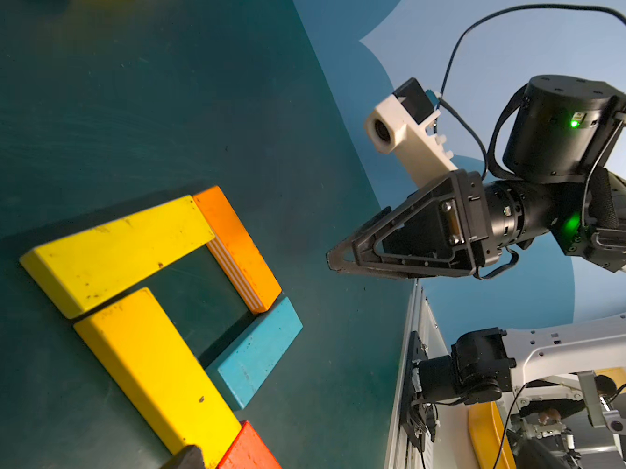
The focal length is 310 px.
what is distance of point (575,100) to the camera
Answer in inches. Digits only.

7.4

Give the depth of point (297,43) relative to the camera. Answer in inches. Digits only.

19.7

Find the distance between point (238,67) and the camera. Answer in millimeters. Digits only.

333

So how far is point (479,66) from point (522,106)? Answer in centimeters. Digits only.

37.3

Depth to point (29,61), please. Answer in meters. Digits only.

0.176

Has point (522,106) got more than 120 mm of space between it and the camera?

Yes.

